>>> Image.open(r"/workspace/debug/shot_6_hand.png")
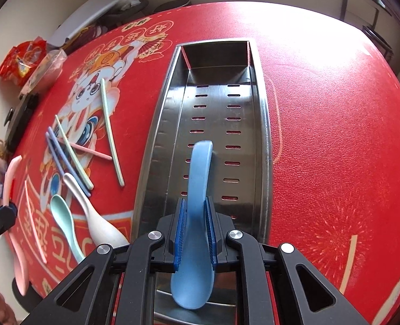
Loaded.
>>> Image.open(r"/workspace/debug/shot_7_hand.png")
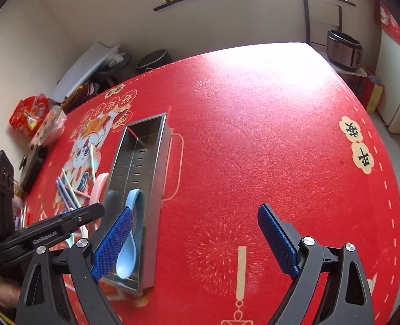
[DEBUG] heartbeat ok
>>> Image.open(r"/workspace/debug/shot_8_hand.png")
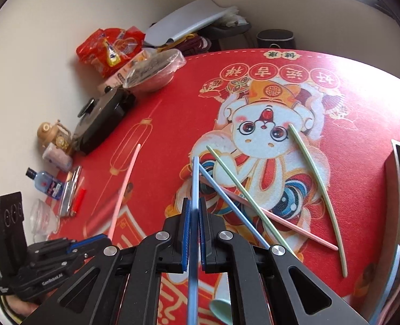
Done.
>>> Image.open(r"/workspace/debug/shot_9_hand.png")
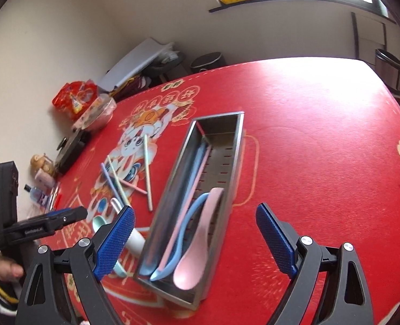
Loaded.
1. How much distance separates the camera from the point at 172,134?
Depth: 37.5 centimeters.
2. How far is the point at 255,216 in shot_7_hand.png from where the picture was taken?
I'd say 19.1 centimeters.
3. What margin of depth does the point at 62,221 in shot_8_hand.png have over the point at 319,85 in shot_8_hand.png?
Around 10.0 centimeters deeper.
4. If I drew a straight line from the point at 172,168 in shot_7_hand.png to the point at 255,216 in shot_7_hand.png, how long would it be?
Looks like 14.7 centimeters.
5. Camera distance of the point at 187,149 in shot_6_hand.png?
About 16.2 centimeters from the camera.
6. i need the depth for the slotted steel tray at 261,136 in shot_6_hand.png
Estimated at 11.4 centimeters.
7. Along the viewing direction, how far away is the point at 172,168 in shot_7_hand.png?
I'd say 26.5 centimeters.
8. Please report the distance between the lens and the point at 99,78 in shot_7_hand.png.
86.8 centimeters, roughly.
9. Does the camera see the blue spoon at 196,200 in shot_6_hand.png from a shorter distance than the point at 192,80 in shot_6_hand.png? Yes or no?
Yes.
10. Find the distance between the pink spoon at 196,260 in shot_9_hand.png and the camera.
Looks like 17.8 centimeters.
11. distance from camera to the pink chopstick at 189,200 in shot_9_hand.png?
24.1 centimeters, roughly.
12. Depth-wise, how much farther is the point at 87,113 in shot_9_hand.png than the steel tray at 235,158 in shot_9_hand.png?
Something like 55.4 centimeters.
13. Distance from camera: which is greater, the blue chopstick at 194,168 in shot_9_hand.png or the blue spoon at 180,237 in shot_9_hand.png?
Farther: the blue chopstick
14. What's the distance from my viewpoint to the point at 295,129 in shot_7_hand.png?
It's about 23.0 centimeters away.
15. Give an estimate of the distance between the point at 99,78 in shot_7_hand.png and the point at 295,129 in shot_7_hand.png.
I'd say 115.8 centimeters.
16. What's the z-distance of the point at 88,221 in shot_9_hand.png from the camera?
Roughly 32.6 centimeters from the viewpoint.
